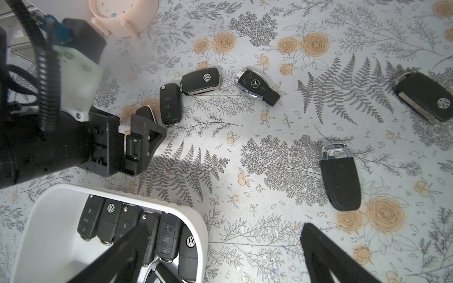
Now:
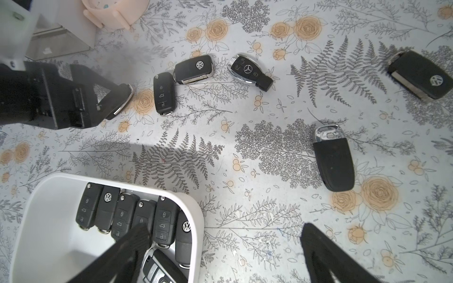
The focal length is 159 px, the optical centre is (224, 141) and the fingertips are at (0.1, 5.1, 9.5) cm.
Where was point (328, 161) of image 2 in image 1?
[334, 180]
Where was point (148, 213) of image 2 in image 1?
[151, 226]
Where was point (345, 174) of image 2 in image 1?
[351, 193]
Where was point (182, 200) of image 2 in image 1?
[186, 215]
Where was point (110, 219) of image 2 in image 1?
[112, 230]
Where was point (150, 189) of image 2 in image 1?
[154, 204]
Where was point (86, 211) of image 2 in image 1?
[89, 222]
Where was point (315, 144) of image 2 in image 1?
[321, 162]
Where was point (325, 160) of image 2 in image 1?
[331, 179]
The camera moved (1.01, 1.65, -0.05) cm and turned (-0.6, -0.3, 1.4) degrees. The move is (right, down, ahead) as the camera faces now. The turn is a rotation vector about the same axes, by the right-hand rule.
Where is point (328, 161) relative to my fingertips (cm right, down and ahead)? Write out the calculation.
Same point in image 1: (334, 180)
Lens distortion: small, but non-square pixels can throw off triangulation
Depth by eye ≈ 20.1 cm
Right of the camera = (x - centre x) * depth / focal length = (328 - 224) * 20.1 / 159 = 13.1 cm
Down from the camera = (y - centre y) * depth / focal length = (161 - 141) * 20.1 / 159 = 2.5 cm
Offset = (right, down, depth) - fingertips = (13.1, 2.5, 20.1) - (0.1, 5.1, 9.5) = (13.0, -2.6, 10.6) cm
Between the fingers? no
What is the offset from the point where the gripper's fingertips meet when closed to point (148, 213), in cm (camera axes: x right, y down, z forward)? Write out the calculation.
Same point in image 1: (151, 226)
Lens distortion: small
With the camera's turn undone = (151, 226) rotated by (0.6, 0.3, -1.4) degrees = (154, 225)
Disparity in y = 225 - 213 = 12 px
Pixels from centre = 225 - 141 = 84 px
Depth = (focal length * move down - pixels from centre * move ahead) / disparity = (159 * 1.65 - 84 * (-0.05)) / 12 = (262.35 - (-4.2)) / 12 = 266.55 / 12 = 22.2 cm
Right of the camera ≈ -10.6 cm
Down from the camera ≈ 9.4 cm
Offset = (right, down, depth) - fingertips = (-10.6, 9.4, 22.2) - (0.1, 5.1, 9.5) = (-10.7, 4.3, 12.7) cm
Between the fingers? no
